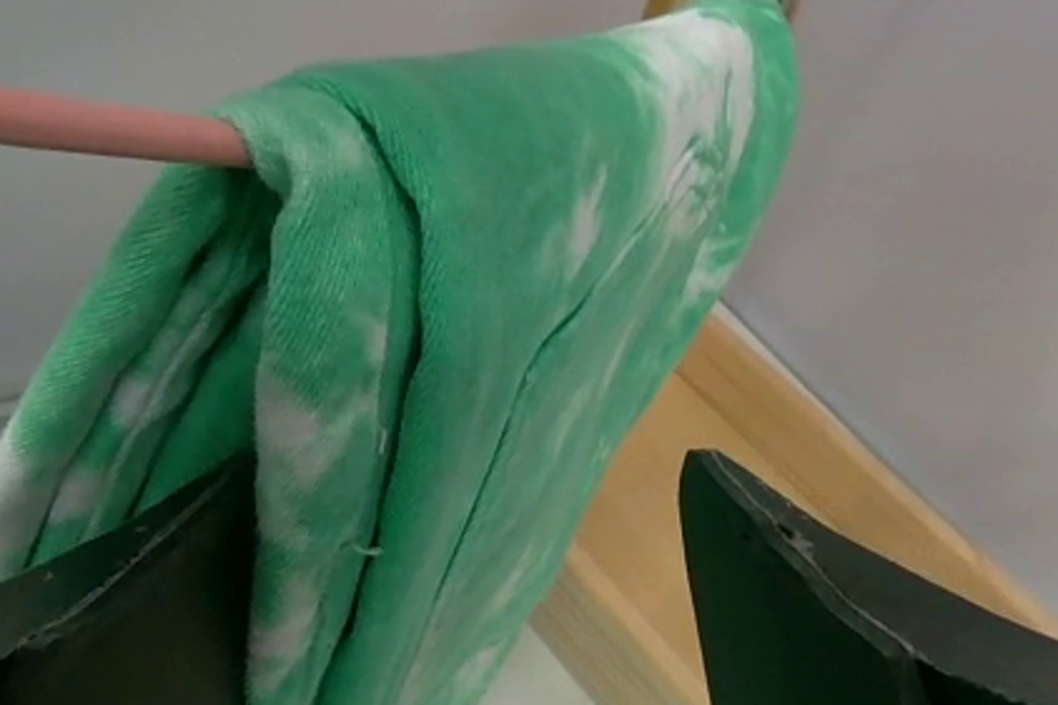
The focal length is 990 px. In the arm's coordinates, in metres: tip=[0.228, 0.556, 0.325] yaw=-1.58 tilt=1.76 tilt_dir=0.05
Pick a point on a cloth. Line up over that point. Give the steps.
Cloth: pixel (470, 254)
Going straight down, the gripper lands: below the picture
Error right in the picture: about -0.013 m
Error up in the picture: about 0.002 m
Picture right, in the arm's axes = (cos(yaw), sin(yaw)) = (cos(-1.58), sin(-1.58)) = (-0.009, -1.000)
Picture up, in the arm's axes = (-sin(yaw), cos(yaw)) = (1.000, -0.009)
Move = error right * picture right + error up * picture up = -0.013 * (-0.009, -1.000) + 0.002 * (1.000, -0.009) = (0.002, 0.013) m
New position = tip + move = (0.228, 0.556) + (0.002, 0.013) = (0.230, 0.569) m
Length of the move = sqrt(0.002^2 + 0.013^2) = 0.013 m
Lined up already (within 0.02 m)? 0.013 < 0.02, so yes
